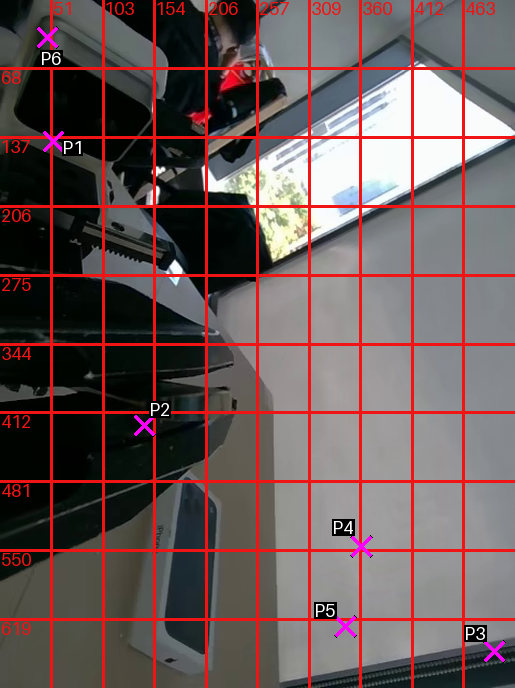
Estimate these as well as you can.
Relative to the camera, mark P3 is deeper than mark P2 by 511 mm.
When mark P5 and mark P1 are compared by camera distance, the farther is mark P5.
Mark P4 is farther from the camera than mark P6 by 660 mm.
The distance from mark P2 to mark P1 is 163 mm.
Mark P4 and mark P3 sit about 261 mm from each other.
